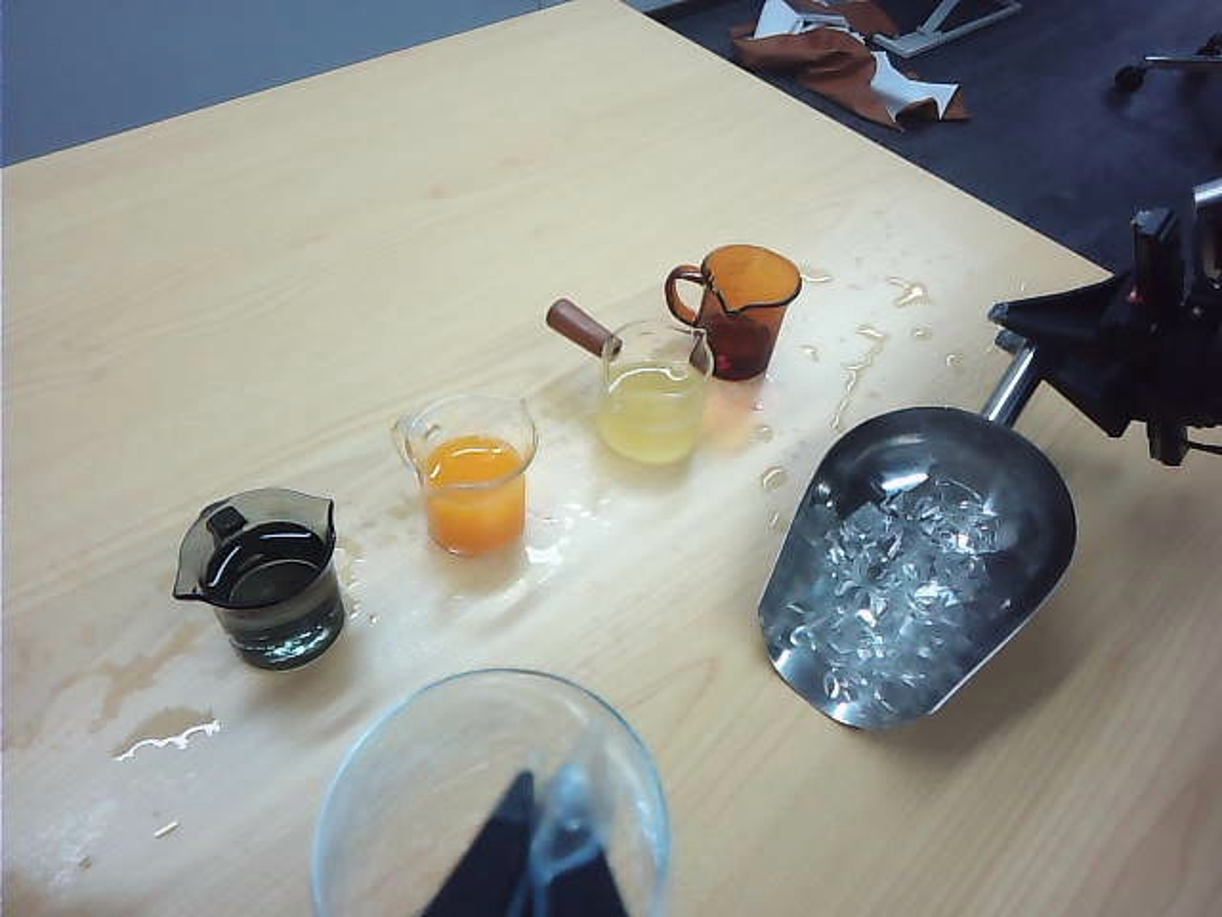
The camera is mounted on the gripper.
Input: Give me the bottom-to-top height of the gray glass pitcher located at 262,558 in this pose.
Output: 0.060 metres
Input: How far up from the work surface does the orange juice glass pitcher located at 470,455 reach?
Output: 0.050 metres
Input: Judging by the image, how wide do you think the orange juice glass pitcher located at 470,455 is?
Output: 0.062 metres
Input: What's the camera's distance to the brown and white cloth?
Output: 2.314 metres
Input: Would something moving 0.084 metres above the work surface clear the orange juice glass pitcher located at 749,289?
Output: Yes
